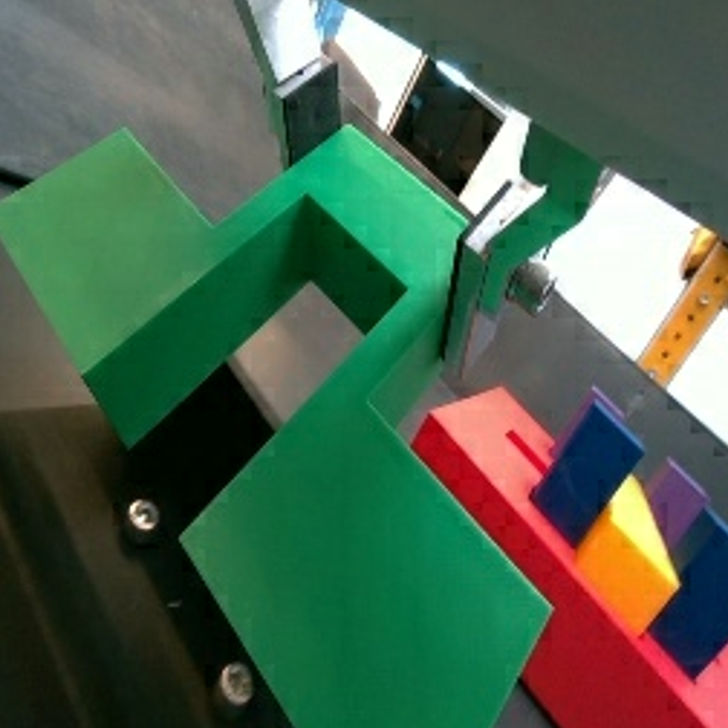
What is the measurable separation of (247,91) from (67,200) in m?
0.338

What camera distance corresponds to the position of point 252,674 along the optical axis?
5.33 inches

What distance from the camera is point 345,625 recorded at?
89 millimetres

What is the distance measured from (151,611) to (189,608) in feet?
0.038

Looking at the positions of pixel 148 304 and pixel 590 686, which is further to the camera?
pixel 590 686

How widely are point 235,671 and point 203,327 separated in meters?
0.075

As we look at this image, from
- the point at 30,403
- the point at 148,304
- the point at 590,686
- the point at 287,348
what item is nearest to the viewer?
the point at 148,304

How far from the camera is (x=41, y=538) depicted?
0.125 m

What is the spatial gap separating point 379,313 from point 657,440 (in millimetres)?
458

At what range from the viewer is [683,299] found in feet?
1.685

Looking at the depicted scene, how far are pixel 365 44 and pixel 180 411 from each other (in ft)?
10.370

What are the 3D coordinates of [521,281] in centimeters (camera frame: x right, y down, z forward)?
(3.9, -1.5, 11.3)

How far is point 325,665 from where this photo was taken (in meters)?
0.086

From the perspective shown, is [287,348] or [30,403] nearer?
[30,403]

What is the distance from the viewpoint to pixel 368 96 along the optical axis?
5.423 ft

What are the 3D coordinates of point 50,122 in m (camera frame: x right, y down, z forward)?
(-0.187, -0.108, 0.264)

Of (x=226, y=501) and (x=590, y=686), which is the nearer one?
(x=226, y=501)

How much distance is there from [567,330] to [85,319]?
0.508 metres

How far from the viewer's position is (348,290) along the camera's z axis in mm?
150

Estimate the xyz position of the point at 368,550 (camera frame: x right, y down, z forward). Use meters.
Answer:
(0.001, 0.030, 0.096)

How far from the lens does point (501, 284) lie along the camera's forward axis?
11.2cm

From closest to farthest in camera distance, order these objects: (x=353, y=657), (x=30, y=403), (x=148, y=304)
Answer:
(x=353, y=657) → (x=148, y=304) → (x=30, y=403)

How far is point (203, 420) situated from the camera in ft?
0.545
